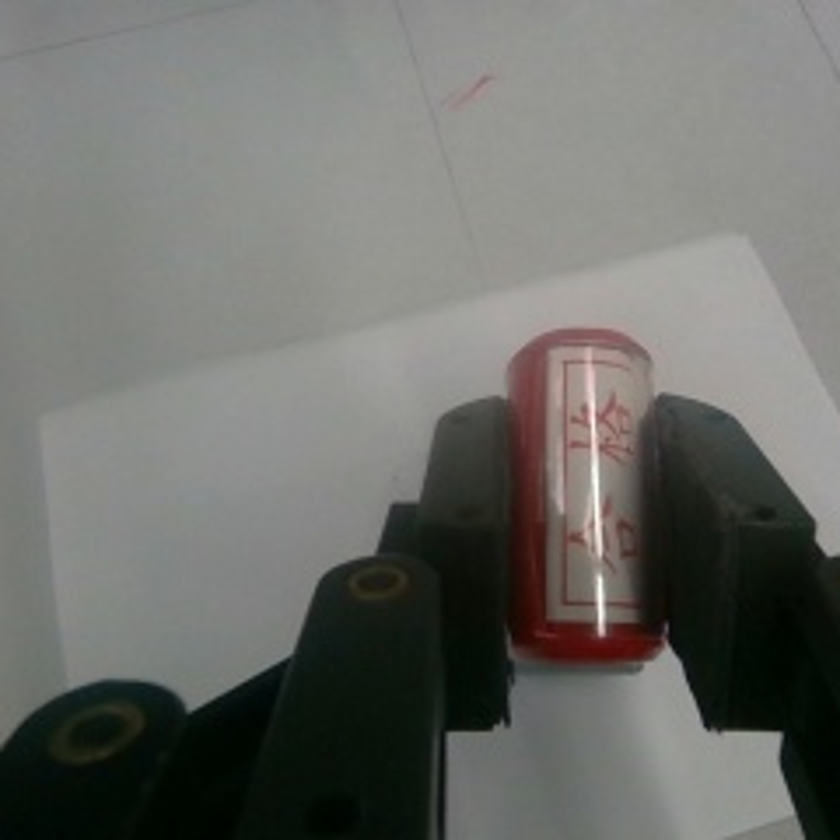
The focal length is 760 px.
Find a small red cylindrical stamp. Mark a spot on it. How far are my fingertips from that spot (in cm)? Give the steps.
Where the fingertips would meet: at (573, 463), depth ≈ 11.2 cm
Small red cylindrical stamp: at (582, 617), depth ≈ 8.5 cm
Ahead = object depth - fingertip depth = 8.5 - 11.2 = -2.7 cm
Right of the fingertips ≈ -0.1 cm
Down from the fingertips ≈ 1.6 cm
Distance = sqrt(ahead^2 + right^2 + down^2) = sqrt((-2.7)^2 + (-0.1)^2 + 1.6^2) = 3.1 cm
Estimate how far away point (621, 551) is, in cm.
8.7
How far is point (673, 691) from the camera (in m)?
0.13
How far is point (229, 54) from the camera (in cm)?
17.3
